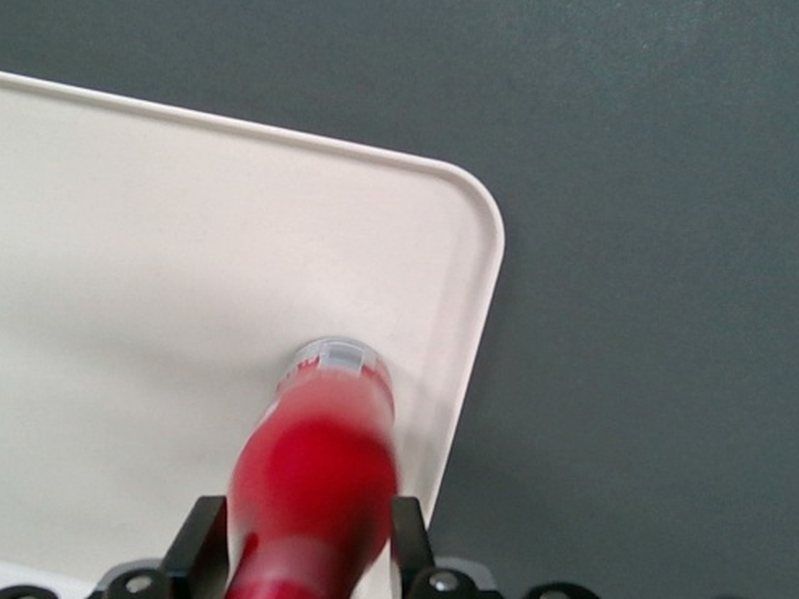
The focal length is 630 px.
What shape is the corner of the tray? Rounded
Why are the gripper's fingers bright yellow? They aren't yellow; they're black.
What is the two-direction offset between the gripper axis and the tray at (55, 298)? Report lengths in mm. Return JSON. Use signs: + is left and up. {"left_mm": 120, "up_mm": 44}
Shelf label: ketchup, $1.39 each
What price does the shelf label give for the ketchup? $1.39 each
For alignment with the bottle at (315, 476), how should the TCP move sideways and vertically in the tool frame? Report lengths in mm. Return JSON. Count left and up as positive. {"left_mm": -5, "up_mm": 17}
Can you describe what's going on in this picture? A gripper with black fingers is holding a shiny red object over a pale, shallow tray. The tray rests on a plain dark grey surface, and nothing else is around it.
